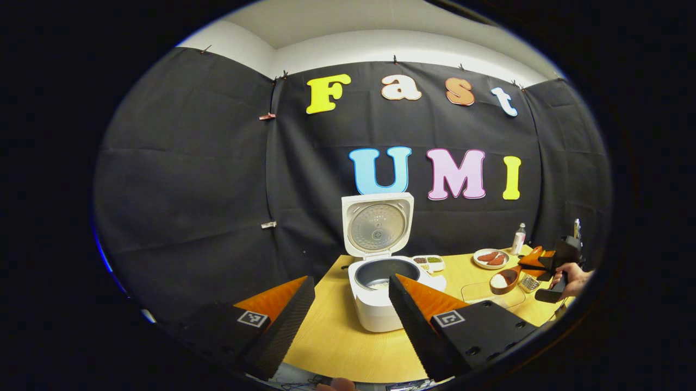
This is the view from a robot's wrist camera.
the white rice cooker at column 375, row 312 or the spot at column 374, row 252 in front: The white rice cooker at column 375, row 312
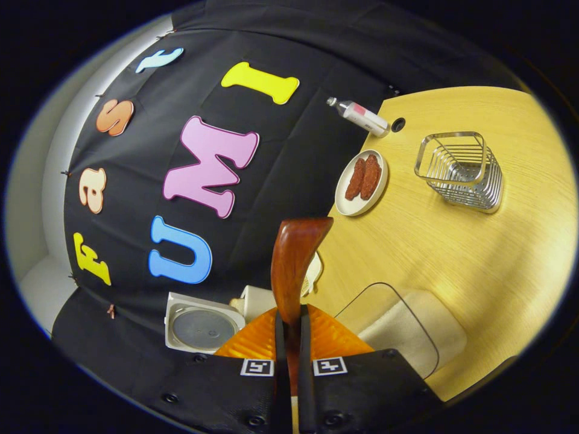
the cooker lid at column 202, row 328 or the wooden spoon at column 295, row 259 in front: The wooden spoon
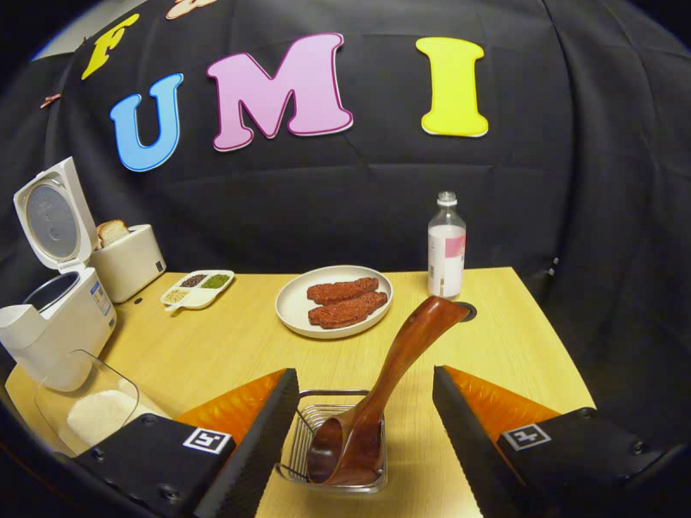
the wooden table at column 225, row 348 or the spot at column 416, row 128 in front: The wooden table at column 225, row 348
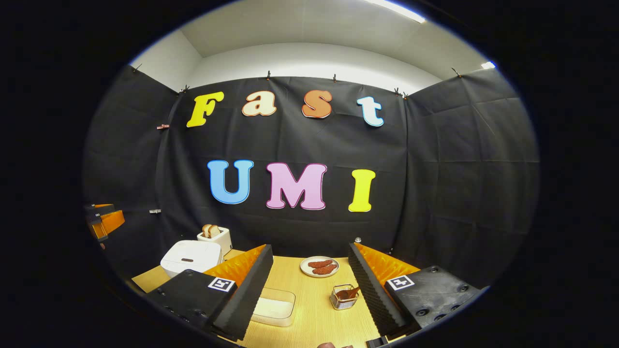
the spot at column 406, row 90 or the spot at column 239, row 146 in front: The spot at column 239, row 146
